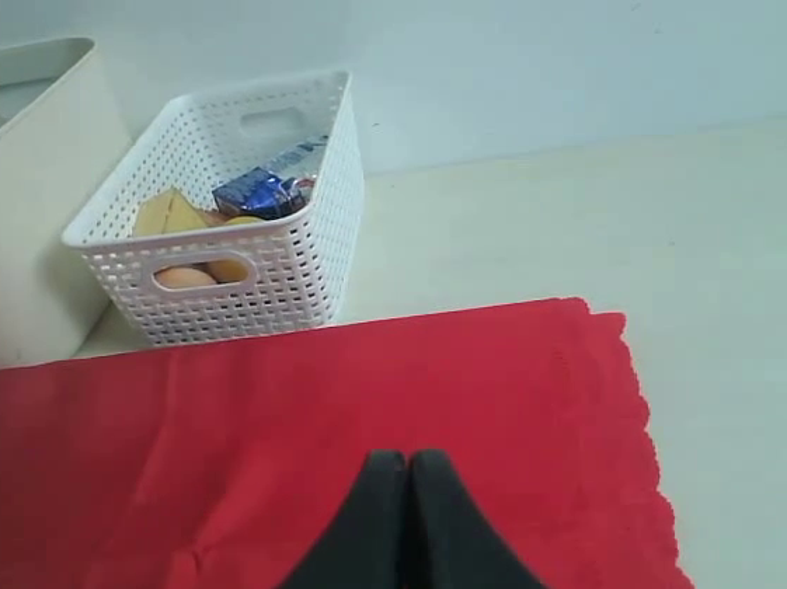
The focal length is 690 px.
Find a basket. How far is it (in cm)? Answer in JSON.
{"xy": [206, 136], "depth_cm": 55.7}
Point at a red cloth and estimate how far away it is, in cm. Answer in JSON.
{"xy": [142, 491], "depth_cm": 34.2}
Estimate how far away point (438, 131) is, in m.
0.547
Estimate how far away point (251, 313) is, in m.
0.409
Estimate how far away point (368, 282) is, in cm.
45.5
